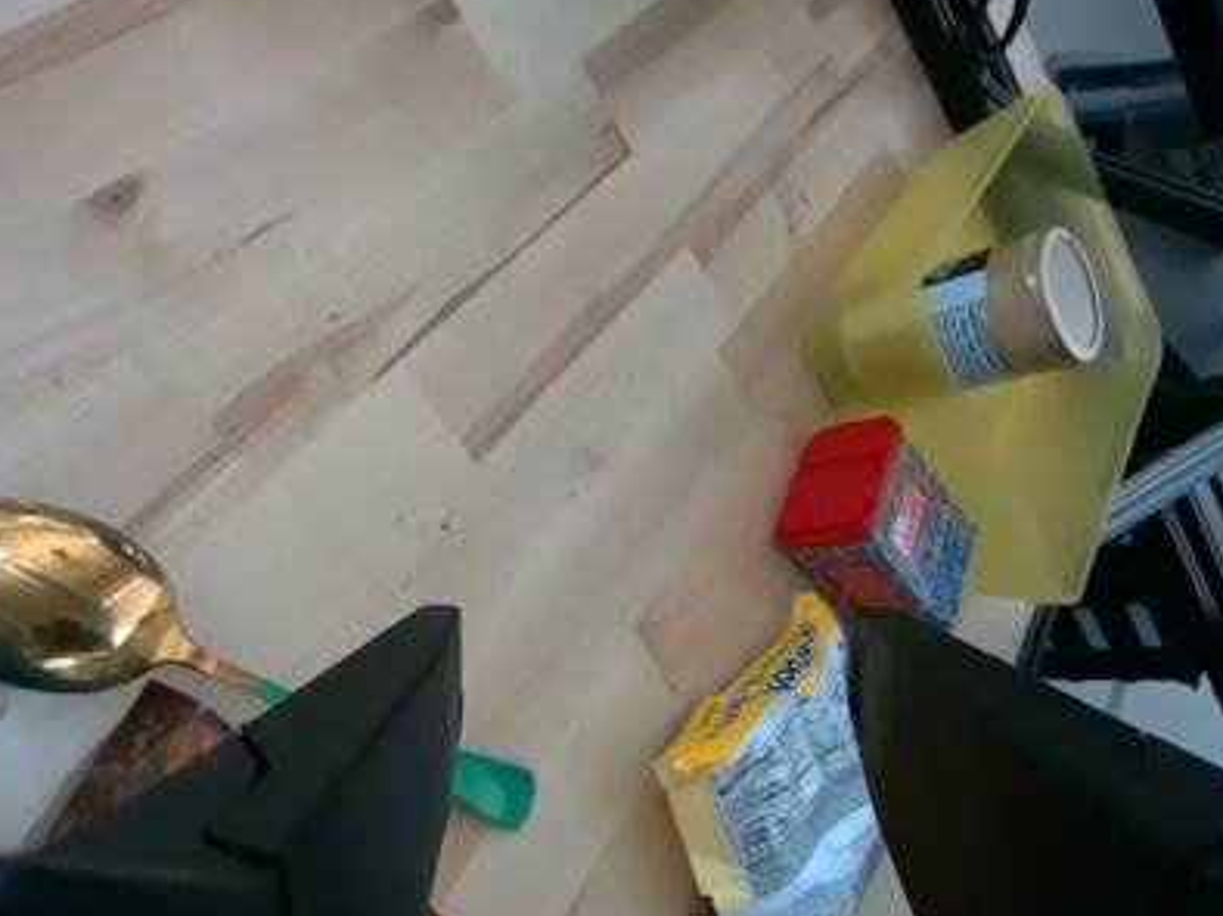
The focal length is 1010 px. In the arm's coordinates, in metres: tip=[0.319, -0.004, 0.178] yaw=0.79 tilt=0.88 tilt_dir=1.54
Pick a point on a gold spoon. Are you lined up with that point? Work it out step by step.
Gold spoon: pixel (23, 591)
Going straight down, the gripper lands at: (127, 662)
Gap right in the image ≈ -0.023 m
Gap up in the image ≈ 0.015 m
Image right, in the arm's axes = (cos(yaw), sin(yaw)) = (cos(0.79), sin(0.79)) = (0.704, 0.710)
Image up, in the arm's axes = (-sin(yaw), cos(yaw)) = (-0.710, 0.704)
Move = gap right × image right + gap up × image up = -0.023 × (0.704, 0.710) + 0.015 × (-0.710, 0.704) = (-0.027, -0.006) m
Target = tip + move = (0.319, -0.004) + (-0.027, -0.006) = (0.292, -0.010) m
Distance to move = √((-0.027)² + (-0.006)²) = 0.028 m
Lined up (within 0.02 m)? 0.028 ≥ 0.02, so no
